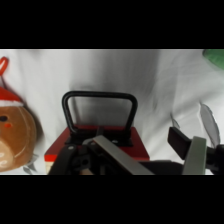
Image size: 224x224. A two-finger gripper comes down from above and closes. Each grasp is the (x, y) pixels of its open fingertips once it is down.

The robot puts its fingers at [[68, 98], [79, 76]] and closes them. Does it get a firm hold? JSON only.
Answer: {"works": false, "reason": "off_balance"}

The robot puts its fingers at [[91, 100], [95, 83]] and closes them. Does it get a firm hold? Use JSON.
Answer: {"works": true}

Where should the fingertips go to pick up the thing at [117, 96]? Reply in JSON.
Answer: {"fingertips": [[101, 102], [111, 81]]}

